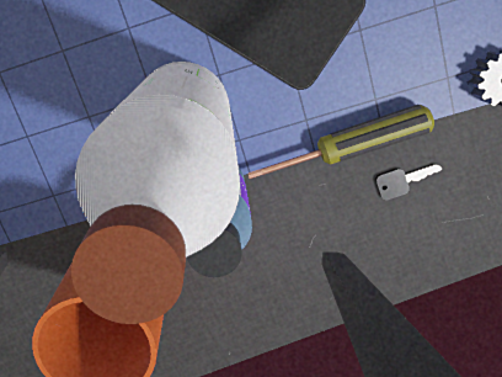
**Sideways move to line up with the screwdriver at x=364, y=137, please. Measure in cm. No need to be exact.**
12 centimetres to the right.

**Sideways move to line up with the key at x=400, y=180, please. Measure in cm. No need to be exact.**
15 centimetres to the right.

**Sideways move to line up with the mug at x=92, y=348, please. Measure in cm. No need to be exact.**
6 centimetres to the left.

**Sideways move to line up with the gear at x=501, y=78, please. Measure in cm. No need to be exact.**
21 centimetres to the right.

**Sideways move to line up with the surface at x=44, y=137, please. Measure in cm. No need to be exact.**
11 centimetres to the left.

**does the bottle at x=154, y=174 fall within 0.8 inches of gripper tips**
No.

